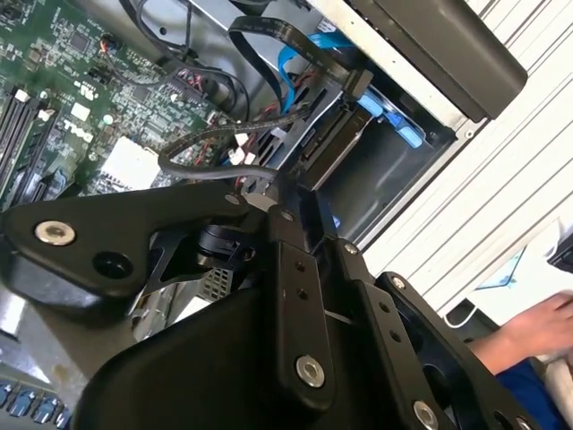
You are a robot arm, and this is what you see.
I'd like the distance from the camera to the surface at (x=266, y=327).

approximately 7.7 cm

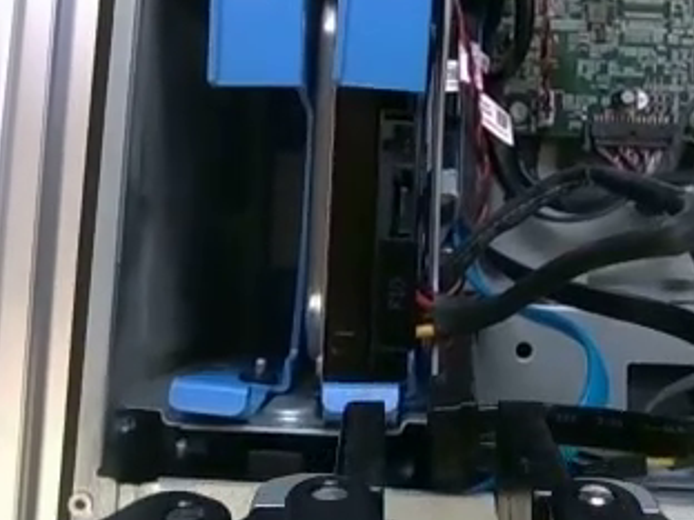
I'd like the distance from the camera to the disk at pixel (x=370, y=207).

approximately 19.9 cm

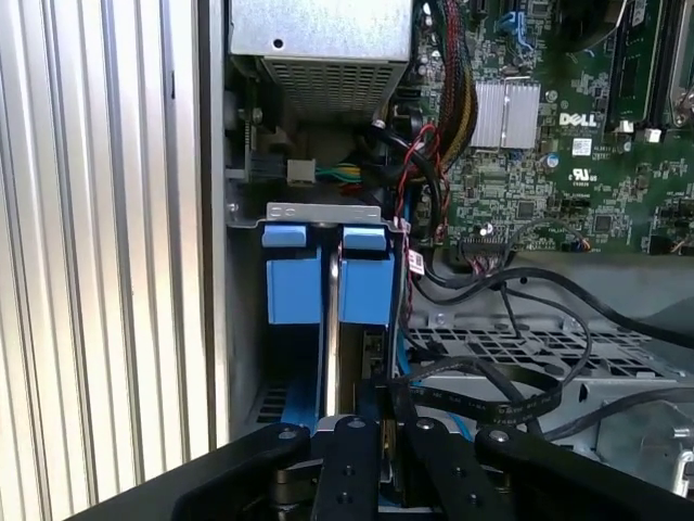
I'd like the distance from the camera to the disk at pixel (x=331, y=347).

approximately 18.2 cm

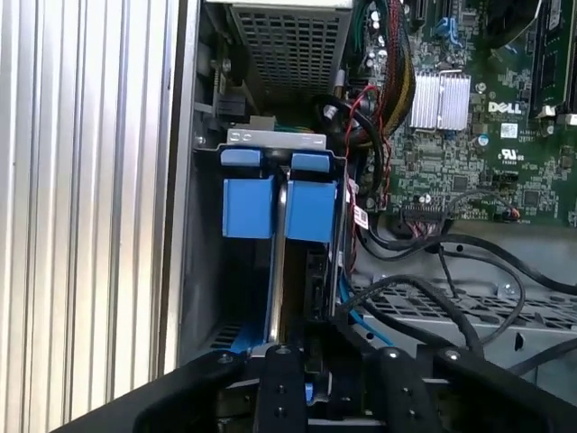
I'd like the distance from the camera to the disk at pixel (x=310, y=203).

approximately 15.9 cm

